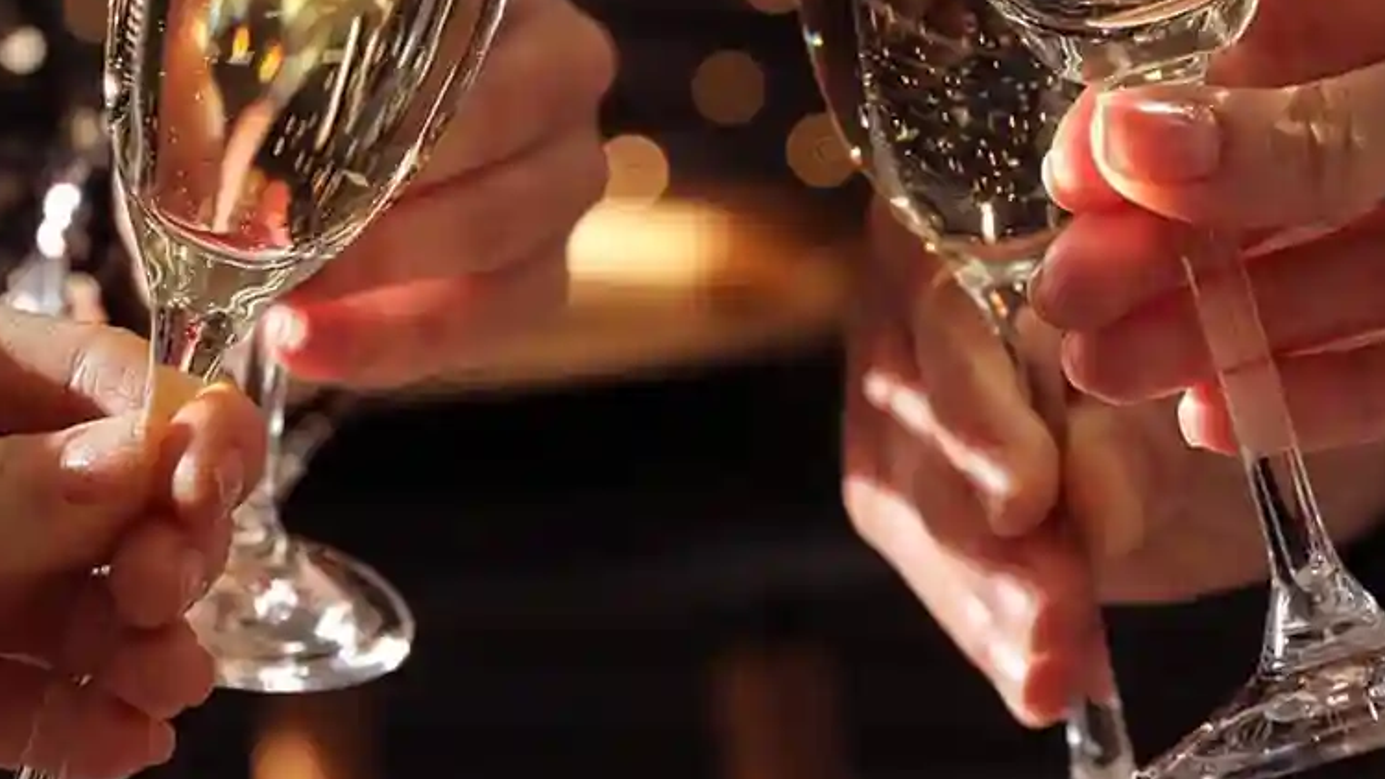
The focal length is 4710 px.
Which one's further back, the glass base at (1352, 706) or the surface at (361, 320)?
Options: the glass base at (1352, 706) | the surface at (361, 320)
the surface at (361, 320)
Which one's further back, the glass stem at (1267, 442) or the surface at (937, 423)?
Options: the surface at (937, 423) | the glass stem at (1267, 442)
the surface at (937, 423)
what depth is the surface at (874, 43) at
Options: 67.7 cm | 34.2 cm
67.7 cm
Estimate the distance that separates the glass stem at (1267, 442) and the glass base at (1352, 706).
Options: 12.1 cm | 5.9 cm | 8.4 cm | 4.1 cm
4.1 cm
how far between the surface at (874, 43) and the surface at (361, 320)
Options: 5.3 cm | 45.0 cm | 10.8 cm | 22.0 cm
10.8 cm
